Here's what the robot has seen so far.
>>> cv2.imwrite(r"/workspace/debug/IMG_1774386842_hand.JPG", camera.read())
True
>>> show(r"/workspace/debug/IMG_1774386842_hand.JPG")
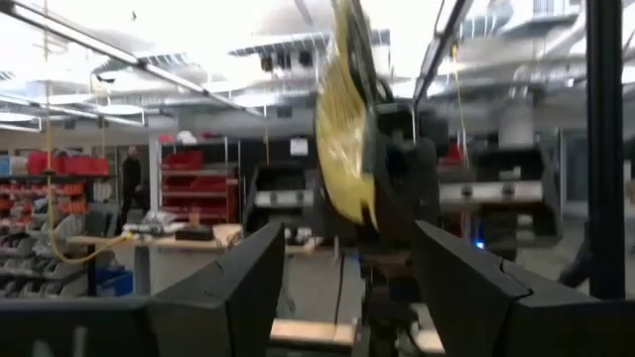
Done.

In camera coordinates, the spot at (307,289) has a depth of 323 centimeters.
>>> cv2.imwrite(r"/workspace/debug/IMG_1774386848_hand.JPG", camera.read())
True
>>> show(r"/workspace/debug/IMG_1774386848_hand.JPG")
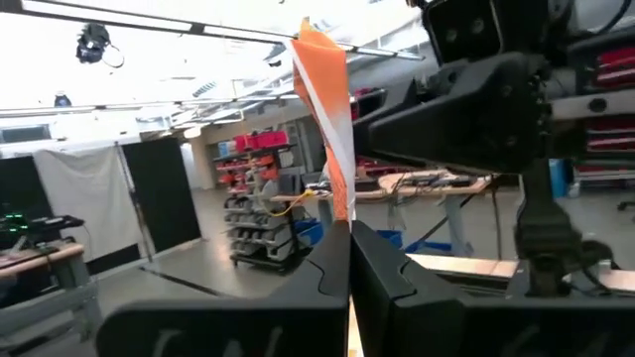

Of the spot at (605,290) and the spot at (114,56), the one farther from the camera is the spot at (114,56).
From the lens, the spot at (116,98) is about 441 centimeters away.
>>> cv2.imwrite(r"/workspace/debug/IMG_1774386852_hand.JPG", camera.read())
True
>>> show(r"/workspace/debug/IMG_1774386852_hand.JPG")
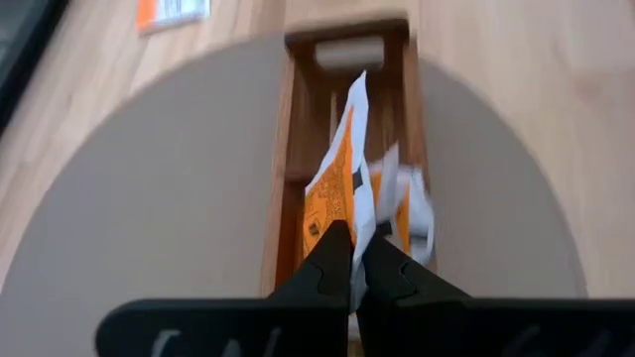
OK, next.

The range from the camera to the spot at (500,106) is 21 centimeters.
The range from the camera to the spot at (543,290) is 16 centimeters.
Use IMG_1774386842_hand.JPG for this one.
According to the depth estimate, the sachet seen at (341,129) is 13 centimeters from the camera.
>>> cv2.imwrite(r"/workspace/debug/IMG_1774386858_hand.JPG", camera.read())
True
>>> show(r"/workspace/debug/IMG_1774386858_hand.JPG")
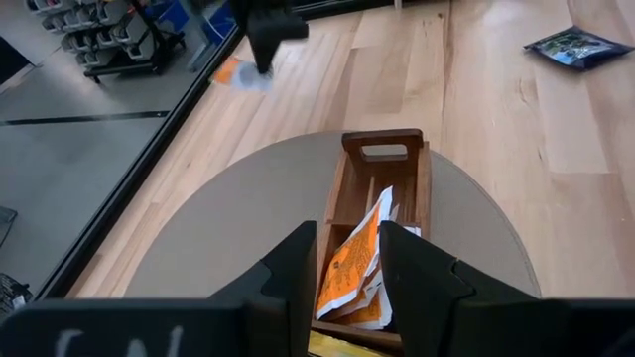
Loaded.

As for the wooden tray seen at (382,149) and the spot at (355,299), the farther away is the wooden tray seen at (382,149).
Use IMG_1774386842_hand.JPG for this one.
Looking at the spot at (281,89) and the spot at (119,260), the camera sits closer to the spot at (119,260).
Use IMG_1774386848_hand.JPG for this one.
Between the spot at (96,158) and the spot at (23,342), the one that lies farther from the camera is the spot at (96,158).
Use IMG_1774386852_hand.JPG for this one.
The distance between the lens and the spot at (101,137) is 28 centimeters.
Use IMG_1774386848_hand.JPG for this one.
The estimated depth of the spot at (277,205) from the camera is 298 centimeters.
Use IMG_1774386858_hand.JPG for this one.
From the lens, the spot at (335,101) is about 43 centimeters away.
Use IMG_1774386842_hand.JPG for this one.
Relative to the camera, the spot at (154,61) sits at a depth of 392 centimeters.
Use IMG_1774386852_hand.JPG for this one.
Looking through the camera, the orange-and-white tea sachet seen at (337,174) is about 11 centimeters away.
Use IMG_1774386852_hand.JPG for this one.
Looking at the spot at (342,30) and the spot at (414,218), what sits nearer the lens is the spot at (414,218).
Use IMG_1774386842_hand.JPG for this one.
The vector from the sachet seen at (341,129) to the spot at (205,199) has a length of 506 centimeters.
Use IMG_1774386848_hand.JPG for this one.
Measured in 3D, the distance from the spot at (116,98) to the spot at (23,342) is 326 centimeters.
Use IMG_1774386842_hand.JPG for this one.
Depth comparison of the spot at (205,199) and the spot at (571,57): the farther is the spot at (205,199).
